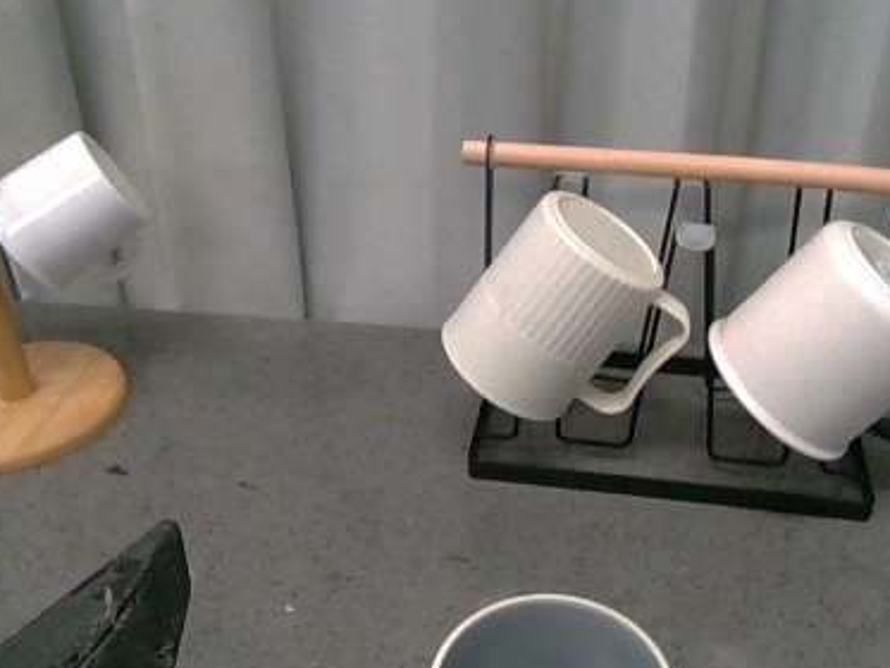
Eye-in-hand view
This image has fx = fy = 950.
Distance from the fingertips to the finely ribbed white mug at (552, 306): 371mm.
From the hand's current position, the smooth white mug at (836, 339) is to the right.
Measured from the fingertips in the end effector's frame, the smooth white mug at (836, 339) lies 156mm right, 153mm down and 305mm forward.
